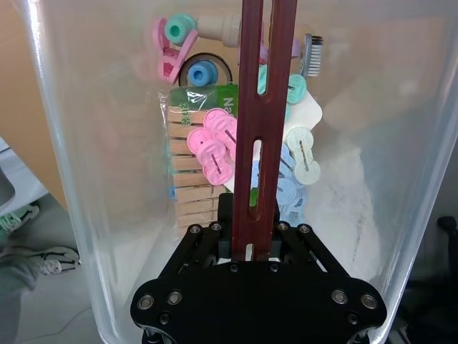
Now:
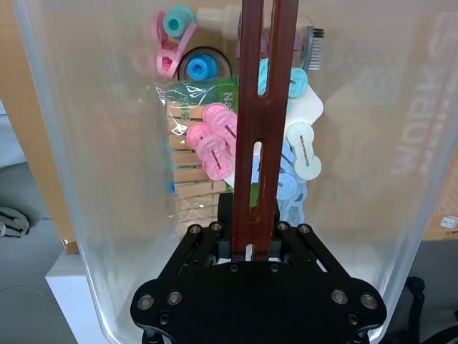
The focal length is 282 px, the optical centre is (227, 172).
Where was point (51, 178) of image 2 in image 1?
[52, 175]
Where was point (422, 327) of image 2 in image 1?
out of view
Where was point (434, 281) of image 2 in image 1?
out of view
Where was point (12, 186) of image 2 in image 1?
[53, 227]
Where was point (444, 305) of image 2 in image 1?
out of view
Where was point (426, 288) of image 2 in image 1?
out of view
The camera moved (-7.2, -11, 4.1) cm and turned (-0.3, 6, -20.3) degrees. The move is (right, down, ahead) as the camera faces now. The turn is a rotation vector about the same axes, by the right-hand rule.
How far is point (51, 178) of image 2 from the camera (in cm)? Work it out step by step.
In image 1: (52, 175)
Lens distortion: small
Without the rotation = (52, 175) rotated by (0.3, -6, 20.3) degrees = (20, 103)
Parallax in y = 103 − 178 = -75 px
Pixels from centre = 103 − 172 = -69 px
Depth = (focal length × move down − pixels from centre × move ahead) / parallax = (282 × (-11) − (-69) × 4.1) / (-75) = (-3102 − (-282.9)) / (-75) = -2819.1 / (-75) = 37.6 cm
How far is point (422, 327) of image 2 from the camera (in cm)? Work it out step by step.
In image 1: out of view, so can't triangulate
Depth ≈ 135.9 cm
